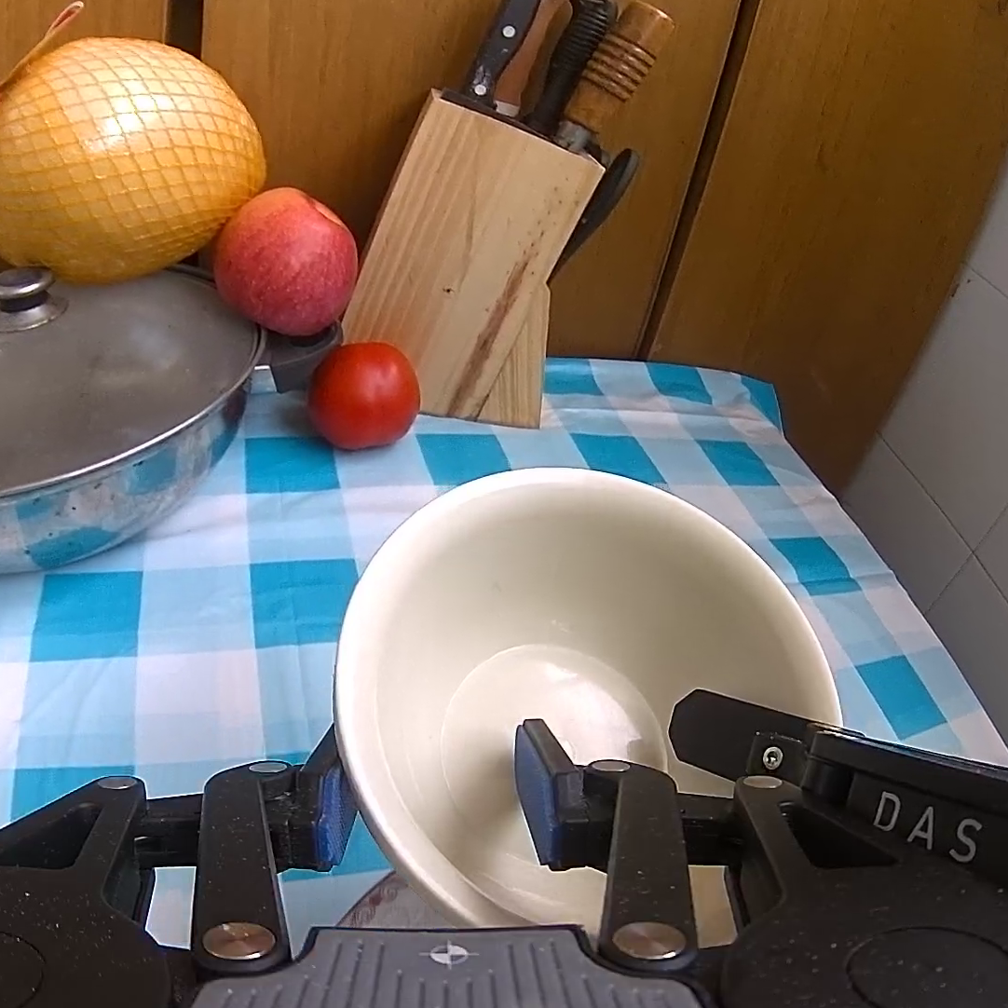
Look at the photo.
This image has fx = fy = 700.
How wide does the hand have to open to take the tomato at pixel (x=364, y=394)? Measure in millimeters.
Just about 69 mm.
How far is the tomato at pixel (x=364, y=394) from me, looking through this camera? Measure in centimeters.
It's roughly 39.8 cm from the lens.
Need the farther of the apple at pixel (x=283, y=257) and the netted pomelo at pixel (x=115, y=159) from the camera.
The apple, by depth.
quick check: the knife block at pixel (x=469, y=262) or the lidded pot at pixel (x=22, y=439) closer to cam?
The lidded pot is the nearer one.
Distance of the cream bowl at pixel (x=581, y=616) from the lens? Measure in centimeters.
Roughly 17.6 cm.
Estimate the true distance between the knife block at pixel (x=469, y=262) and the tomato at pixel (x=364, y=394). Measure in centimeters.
About 10.5 cm, straight-line.
